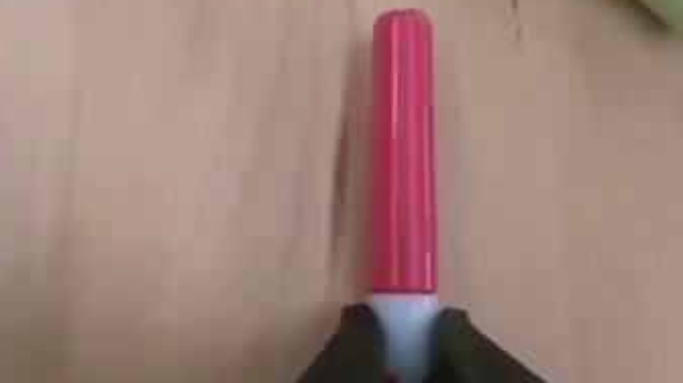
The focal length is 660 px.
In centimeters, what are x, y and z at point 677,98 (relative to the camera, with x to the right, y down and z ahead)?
(7.5, -2.1, 15.0)

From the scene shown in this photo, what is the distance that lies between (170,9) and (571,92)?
0.266 feet

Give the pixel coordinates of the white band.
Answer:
[400, 314]

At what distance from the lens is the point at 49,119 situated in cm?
10.1

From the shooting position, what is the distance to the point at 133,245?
0.103m

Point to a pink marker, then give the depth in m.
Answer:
[400, 145], 0.107 m

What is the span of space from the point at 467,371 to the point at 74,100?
2.79 inches

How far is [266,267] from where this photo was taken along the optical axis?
0.110 m

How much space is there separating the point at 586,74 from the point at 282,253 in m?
0.076

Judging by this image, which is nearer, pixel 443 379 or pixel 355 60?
pixel 443 379

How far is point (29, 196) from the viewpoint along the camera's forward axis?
98 millimetres

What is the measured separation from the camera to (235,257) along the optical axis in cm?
10.8

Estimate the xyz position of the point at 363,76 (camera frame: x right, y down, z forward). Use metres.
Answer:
(0.004, -0.021, 0.121)

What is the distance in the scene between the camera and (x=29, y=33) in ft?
0.335

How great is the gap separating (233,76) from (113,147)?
0.023 meters

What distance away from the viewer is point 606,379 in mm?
132

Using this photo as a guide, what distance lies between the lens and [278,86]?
0.378ft

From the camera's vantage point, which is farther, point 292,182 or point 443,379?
point 292,182

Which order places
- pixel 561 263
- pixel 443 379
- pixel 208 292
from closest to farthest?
pixel 443 379
pixel 208 292
pixel 561 263
